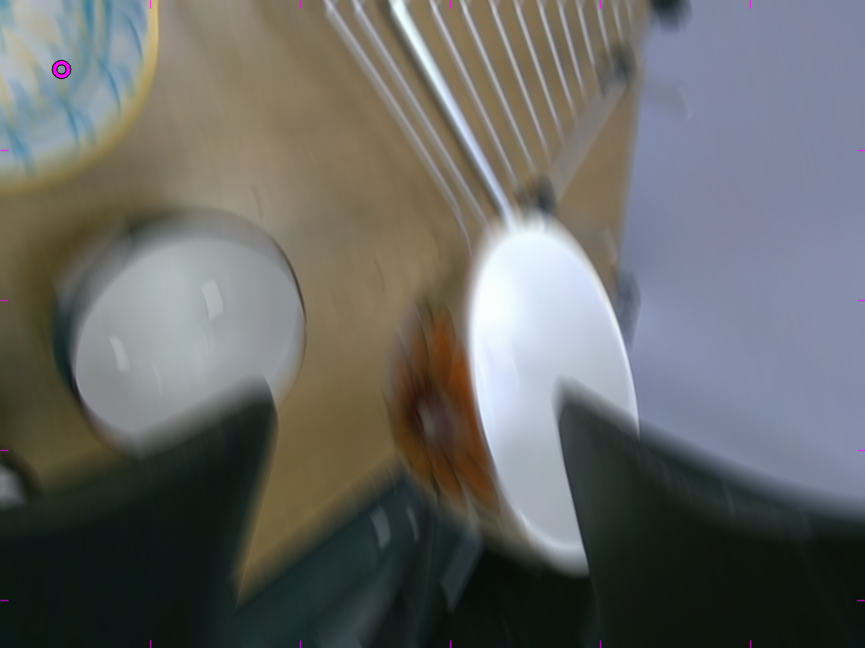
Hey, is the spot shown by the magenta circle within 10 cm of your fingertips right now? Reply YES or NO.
NO
